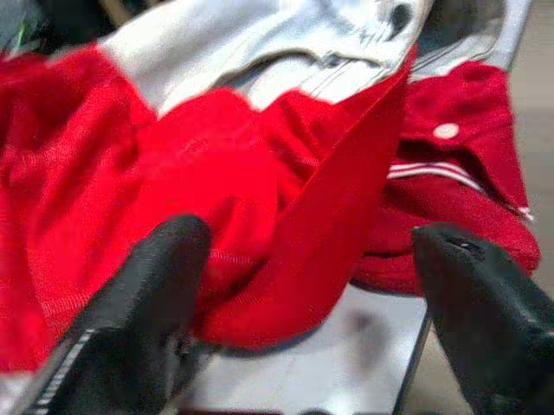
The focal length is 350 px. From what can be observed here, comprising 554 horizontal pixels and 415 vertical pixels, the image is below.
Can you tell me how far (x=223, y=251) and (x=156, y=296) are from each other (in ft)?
0.15

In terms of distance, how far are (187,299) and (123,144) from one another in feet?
0.38

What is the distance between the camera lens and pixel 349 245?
0.14m

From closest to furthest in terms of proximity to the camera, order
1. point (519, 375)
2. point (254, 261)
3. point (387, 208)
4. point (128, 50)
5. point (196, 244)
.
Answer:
point (519, 375) < point (196, 244) < point (254, 261) < point (387, 208) < point (128, 50)

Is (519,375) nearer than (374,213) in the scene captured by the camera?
Yes

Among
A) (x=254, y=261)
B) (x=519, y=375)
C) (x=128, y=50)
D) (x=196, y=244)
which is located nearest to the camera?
(x=519, y=375)

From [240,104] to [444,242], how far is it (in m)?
0.13

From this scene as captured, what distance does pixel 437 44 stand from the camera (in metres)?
0.24

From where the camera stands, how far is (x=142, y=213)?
13.0cm

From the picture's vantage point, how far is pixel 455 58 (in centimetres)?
22.9

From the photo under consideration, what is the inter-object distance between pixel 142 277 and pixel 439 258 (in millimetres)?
69

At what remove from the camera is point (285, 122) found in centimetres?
16.6

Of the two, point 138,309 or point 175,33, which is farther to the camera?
point 175,33

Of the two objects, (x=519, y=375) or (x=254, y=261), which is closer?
(x=519, y=375)

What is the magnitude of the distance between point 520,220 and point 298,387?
117 millimetres

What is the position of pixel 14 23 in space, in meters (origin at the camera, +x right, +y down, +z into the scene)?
(-0.735, -0.515, 0.961)

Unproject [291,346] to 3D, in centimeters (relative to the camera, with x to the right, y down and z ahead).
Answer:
(0.5, 5.8, 14.7)

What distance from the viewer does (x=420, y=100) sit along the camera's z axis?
7.55 inches

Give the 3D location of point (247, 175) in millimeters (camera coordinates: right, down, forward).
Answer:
(-13, -13, 138)

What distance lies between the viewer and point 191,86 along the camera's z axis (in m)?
0.24

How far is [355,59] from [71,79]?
176 millimetres

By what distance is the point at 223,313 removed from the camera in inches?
4.86

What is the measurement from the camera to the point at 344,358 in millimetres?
139
